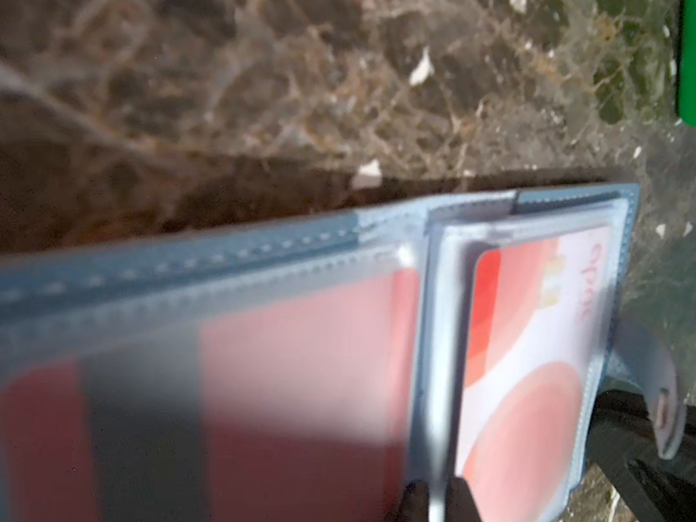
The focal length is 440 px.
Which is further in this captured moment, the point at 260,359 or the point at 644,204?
the point at 644,204

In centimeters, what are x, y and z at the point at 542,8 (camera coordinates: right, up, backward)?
(4.1, 5.0, -8.5)

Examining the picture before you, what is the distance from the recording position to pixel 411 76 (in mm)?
73

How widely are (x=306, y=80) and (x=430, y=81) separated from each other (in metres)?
0.023

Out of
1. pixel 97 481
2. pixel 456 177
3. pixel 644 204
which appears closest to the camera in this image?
pixel 97 481

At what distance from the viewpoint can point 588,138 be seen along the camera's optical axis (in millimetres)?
105

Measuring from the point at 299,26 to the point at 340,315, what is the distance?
1.62 inches

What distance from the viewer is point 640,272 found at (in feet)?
0.461

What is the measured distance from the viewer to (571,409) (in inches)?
4.77

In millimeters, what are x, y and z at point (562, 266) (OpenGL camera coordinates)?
(53, -1, -101)

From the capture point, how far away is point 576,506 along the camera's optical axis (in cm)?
15.6

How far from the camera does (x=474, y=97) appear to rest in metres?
0.081

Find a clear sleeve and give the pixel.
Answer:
(434,391)

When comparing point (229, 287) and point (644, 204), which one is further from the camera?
point (644, 204)

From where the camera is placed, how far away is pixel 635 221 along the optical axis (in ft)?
0.423

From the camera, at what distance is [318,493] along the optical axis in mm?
80

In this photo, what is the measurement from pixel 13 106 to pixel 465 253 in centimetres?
6.7

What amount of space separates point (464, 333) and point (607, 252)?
54mm
